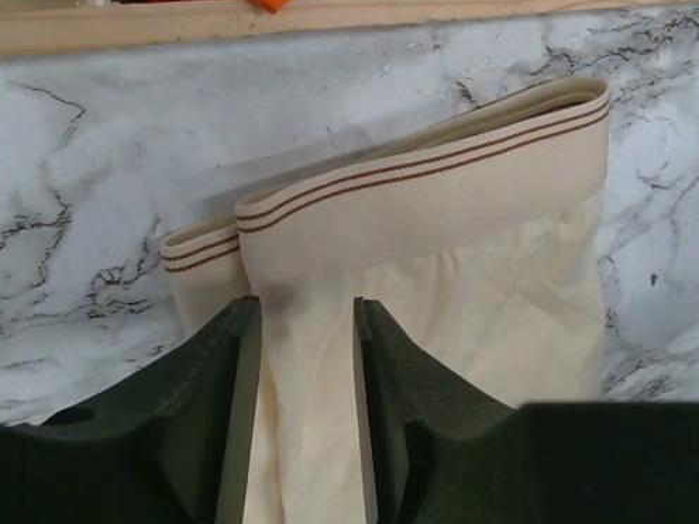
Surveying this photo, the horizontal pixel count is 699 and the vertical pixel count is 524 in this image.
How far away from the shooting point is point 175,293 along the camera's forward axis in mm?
160

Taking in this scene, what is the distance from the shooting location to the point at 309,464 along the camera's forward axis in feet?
0.670

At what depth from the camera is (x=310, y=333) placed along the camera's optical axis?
17.7 centimetres

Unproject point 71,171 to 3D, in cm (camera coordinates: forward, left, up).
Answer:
(14.1, 7.3, 2.4)

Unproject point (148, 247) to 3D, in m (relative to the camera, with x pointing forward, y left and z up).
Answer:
(0.158, 0.058, 0.004)

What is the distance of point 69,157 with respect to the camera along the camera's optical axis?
13.9 cm

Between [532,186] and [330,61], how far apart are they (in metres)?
0.077

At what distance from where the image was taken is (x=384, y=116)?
177mm

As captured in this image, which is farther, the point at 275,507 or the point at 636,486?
the point at 275,507

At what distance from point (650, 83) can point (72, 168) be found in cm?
22.1

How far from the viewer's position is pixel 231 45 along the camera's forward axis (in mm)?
147

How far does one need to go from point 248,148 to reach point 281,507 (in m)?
0.135

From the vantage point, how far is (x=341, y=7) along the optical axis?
0.353 feet

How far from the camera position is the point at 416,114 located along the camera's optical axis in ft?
0.599

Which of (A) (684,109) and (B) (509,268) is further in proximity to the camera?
(A) (684,109)

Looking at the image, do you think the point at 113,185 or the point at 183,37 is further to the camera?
the point at 113,185

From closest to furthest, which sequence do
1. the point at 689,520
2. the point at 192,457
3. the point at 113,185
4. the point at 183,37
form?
the point at 689,520 → the point at 192,457 → the point at 183,37 → the point at 113,185

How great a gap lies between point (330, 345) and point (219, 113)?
82 millimetres

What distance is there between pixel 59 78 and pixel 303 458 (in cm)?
14.6

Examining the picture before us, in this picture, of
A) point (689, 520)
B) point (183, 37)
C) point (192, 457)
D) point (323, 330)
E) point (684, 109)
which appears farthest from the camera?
point (684, 109)

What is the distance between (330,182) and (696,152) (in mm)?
199

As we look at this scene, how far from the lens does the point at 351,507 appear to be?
0.231 m

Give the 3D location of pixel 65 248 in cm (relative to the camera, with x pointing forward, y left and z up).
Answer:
(14.8, 7.8, 0.4)
